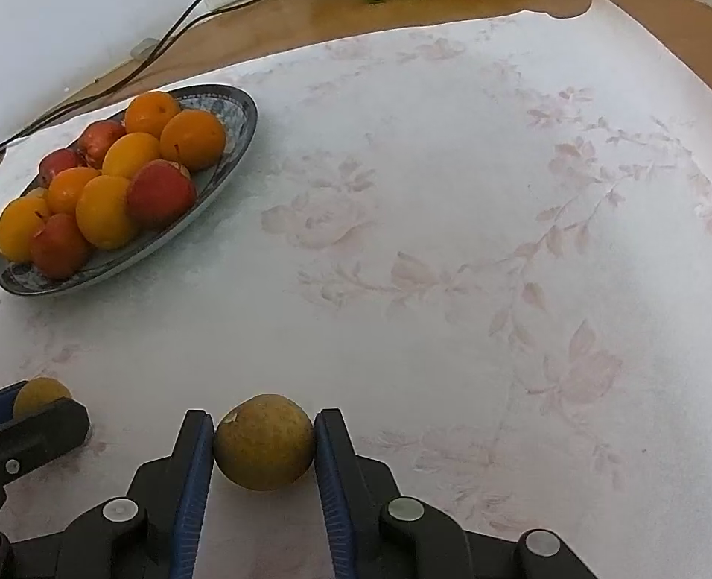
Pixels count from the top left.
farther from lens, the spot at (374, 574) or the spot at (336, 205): the spot at (336, 205)
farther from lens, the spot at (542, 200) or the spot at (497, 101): the spot at (497, 101)
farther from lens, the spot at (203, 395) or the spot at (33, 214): the spot at (33, 214)
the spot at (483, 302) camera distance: 0.148 m
